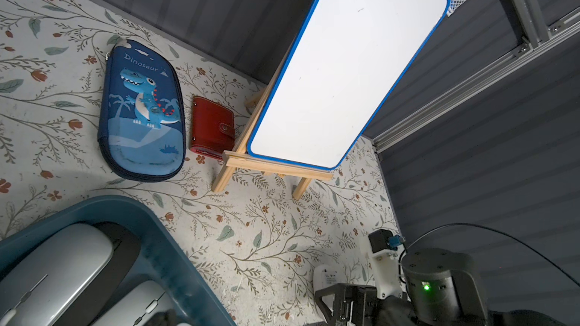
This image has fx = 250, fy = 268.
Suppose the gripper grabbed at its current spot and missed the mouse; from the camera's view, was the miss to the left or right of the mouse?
Right
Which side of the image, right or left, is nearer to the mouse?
Left
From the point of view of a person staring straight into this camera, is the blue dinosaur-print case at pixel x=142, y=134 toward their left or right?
Right
